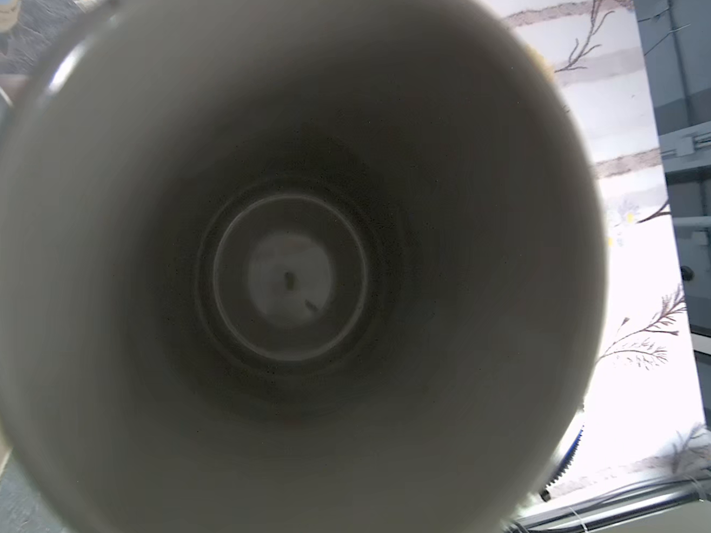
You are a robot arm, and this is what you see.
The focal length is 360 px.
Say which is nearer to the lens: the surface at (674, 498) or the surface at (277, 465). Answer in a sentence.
Between the surface at (674, 498) and the surface at (277, 465), the one that comes first in depth is the surface at (277, 465).

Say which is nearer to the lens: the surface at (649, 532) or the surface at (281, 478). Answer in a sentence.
Between the surface at (649, 532) and the surface at (281, 478), the one that comes first in depth is the surface at (281, 478).

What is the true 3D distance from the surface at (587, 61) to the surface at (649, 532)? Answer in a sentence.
Going straight from the surface at (587, 61) to the surface at (649, 532) covers 83.6 cm.

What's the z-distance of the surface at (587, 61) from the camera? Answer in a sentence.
The scene depth at the surface at (587, 61) is 72.8 cm.

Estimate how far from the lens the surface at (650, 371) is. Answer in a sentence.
As far as I can tell, the surface at (650, 371) is 78.9 cm from the camera.

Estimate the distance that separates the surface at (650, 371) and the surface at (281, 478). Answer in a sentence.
A string stretched from the surface at (650, 371) to the surface at (281, 478) would measure 93.4 cm.

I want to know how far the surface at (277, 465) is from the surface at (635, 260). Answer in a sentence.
The real-world distance between the surface at (277, 465) and the surface at (635, 260) is approximately 88.3 cm.

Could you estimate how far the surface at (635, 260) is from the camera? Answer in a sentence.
From the lens, the surface at (635, 260) is about 76.9 cm away.

